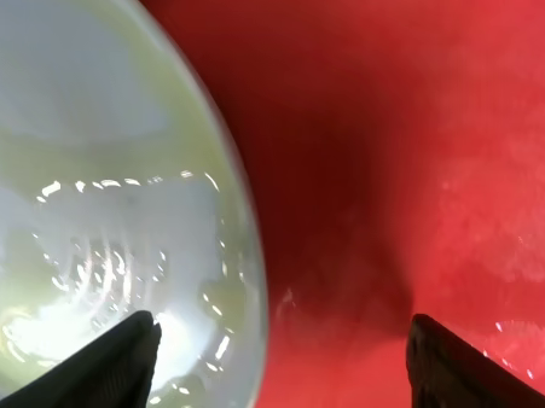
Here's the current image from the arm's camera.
Prompt: How far must the end effector move forward until its tips are level with the red tray at <476, 130> in cm?
Response: I'd say 0.8 cm.

Prompt: Teleop check — nudging the hand 1.5 cm forward, would it still be short of the wet plate at <40, 155>? Write 1 for yes and 0 for no.
Response: 1

Prompt: What lateral offset separates the wet plate at <40, 155> from the gripper's fingertips in cm?
Response: From here, 6.4 cm to the left.

Prompt: vertical offset, wrist-cam image, gripper line to the red tray at <476, 130>
Measure in cm.
Response: Moving 4.8 cm up aligns it.

Prompt: Determine the left-right offset of the red tray at <476, 130> from the fingertips. Measure in cm.
Response: Something like 4.2 cm to the right.

Prompt: Using the camera on my hand, how far up or down is the wet plate at <40, 155> from where I point in cm?
Response: It's 3.6 cm up.

